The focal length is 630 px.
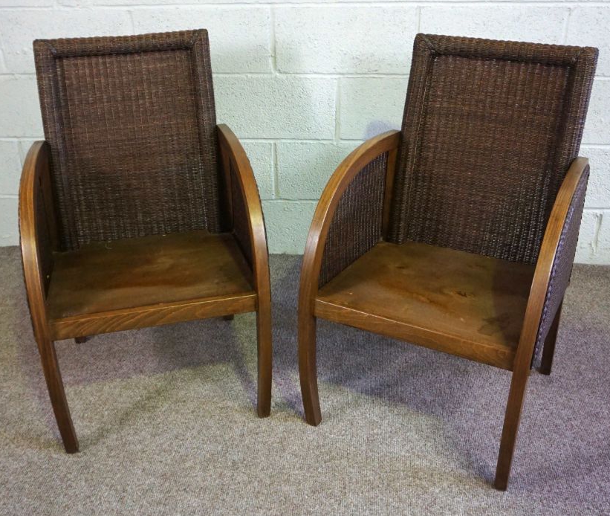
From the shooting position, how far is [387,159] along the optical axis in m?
1.55

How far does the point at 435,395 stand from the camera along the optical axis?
1585 millimetres

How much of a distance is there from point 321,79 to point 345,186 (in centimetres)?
81

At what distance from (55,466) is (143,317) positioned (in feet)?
1.29

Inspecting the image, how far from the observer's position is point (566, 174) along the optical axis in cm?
129

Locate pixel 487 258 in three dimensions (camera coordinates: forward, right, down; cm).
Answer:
(153, 44, 0)

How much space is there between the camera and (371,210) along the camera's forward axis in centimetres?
153

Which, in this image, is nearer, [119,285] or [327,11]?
[119,285]

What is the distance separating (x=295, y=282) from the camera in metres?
2.13

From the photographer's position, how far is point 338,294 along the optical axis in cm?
135

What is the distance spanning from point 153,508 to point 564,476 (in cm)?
85

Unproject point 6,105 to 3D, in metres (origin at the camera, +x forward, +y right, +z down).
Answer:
(2.12, -1.00, -0.51)

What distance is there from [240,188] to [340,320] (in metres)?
0.36

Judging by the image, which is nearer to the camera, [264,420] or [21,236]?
[21,236]

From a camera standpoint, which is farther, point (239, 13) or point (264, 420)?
point (239, 13)

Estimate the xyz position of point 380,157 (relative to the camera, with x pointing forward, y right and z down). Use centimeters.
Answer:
(151, 18, -24)

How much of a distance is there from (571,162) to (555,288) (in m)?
0.32

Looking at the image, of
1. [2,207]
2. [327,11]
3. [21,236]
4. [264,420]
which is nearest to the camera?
[21,236]

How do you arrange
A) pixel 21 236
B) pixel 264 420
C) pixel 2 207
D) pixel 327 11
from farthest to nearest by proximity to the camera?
pixel 2 207, pixel 327 11, pixel 264 420, pixel 21 236

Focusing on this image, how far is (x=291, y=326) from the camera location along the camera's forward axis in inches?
74.0

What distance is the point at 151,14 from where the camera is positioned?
197cm

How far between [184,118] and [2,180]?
1.01 metres

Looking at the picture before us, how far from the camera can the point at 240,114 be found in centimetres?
209
